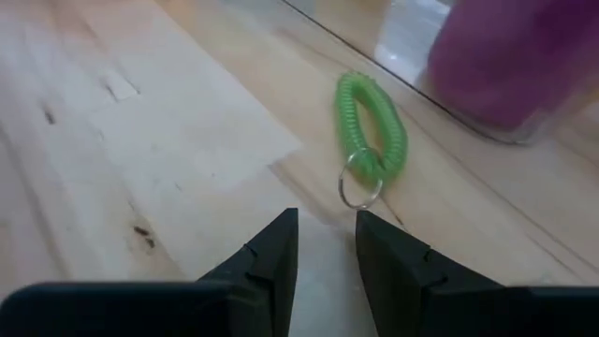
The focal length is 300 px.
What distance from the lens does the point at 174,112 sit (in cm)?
14.2

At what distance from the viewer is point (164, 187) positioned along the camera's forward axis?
0.386 ft

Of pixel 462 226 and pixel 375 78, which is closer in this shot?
pixel 462 226

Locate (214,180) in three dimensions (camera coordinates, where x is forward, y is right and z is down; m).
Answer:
(0.122, -0.034, 0.004)

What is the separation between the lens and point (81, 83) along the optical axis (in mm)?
146

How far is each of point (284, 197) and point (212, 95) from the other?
0.222ft

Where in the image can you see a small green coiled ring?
[372,133]

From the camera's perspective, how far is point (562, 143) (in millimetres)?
161

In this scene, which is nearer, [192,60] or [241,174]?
[241,174]

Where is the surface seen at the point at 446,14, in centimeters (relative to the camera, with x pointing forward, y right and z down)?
(23.3, 11.3, -12.0)

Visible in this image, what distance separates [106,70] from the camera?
0.154m

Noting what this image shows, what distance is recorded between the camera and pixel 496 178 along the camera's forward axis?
14.1 cm

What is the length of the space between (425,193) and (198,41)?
14.9 cm

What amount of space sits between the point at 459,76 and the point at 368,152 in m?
0.062

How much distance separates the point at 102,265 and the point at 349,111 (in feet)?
0.388

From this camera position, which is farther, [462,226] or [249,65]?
[249,65]

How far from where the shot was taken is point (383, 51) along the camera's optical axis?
0.636 feet

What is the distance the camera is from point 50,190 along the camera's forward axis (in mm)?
112
